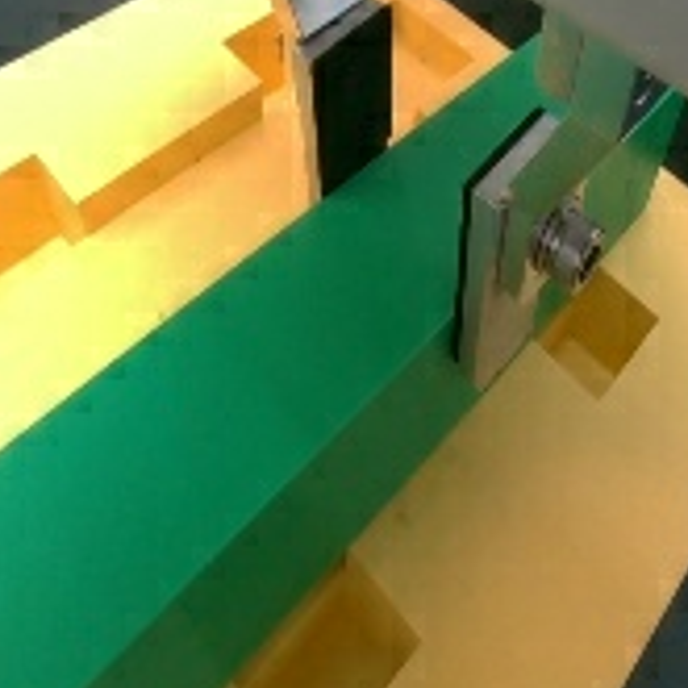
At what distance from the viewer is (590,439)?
16.0 cm

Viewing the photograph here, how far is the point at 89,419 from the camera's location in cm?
11.3

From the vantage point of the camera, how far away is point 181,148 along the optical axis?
21.3 cm

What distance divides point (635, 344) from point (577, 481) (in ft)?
0.176

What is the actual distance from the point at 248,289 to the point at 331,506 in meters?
0.036

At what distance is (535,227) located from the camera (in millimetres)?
109

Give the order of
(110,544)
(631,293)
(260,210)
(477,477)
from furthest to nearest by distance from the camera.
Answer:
(260,210), (631,293), (477,477), (110,544)

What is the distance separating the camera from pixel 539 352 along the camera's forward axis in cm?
17.3

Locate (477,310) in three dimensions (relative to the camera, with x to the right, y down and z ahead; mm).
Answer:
(24, -4, 118)

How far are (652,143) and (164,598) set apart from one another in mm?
153

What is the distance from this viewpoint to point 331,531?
12.8cm

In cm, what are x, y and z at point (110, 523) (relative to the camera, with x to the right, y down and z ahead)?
(-3.6, 2.1, 10.2)

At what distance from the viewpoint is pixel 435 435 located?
0.500 feet

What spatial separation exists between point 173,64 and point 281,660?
15.4 centimetres

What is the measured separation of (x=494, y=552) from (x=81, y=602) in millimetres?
88

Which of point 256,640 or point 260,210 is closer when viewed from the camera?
point 256,640

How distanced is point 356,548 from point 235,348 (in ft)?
0.153

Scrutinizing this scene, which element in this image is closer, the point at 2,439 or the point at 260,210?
the point at 2,439

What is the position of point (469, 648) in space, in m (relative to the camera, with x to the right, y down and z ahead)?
(0.026, 0.048, 0.133)

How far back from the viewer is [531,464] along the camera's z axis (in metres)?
0.156

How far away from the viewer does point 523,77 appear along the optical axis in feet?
0.551

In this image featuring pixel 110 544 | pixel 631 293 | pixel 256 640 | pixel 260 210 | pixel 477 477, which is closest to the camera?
pixel 110 544

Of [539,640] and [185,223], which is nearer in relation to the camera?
[539,640]
